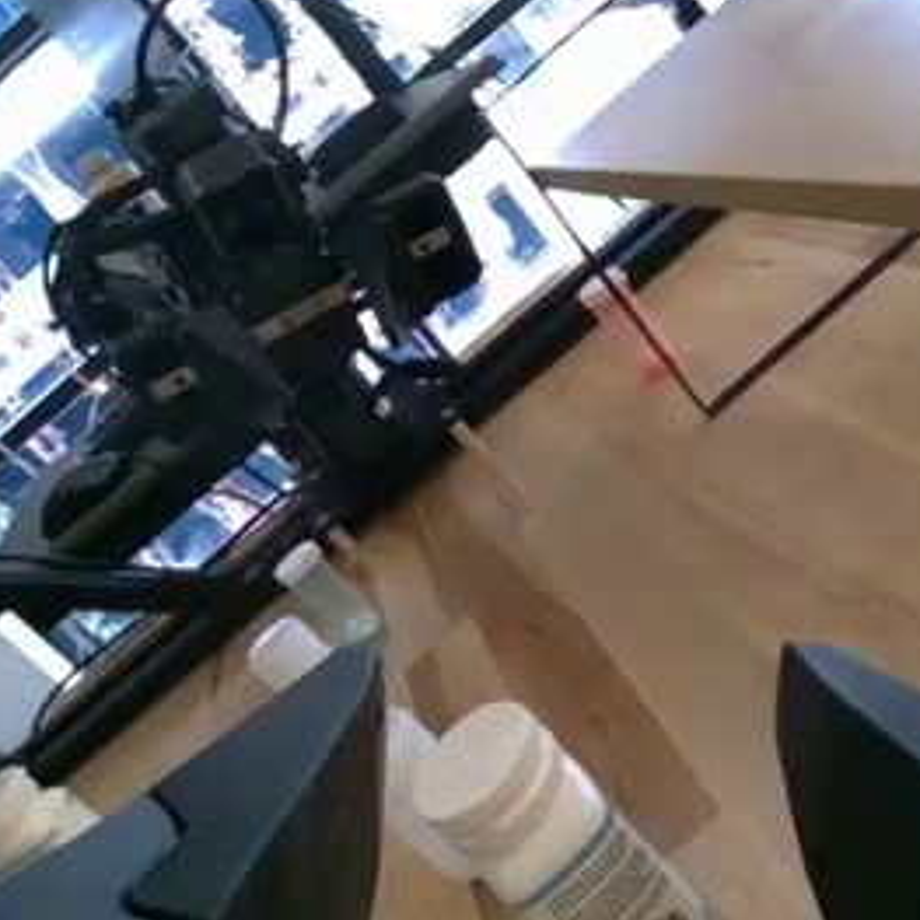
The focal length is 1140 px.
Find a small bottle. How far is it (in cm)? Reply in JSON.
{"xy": [512, 802], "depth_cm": 28.3}
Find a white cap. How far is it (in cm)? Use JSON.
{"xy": [302, 561], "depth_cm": 59.4}
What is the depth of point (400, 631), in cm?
59.4
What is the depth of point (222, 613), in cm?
77.3
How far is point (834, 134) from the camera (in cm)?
27.3
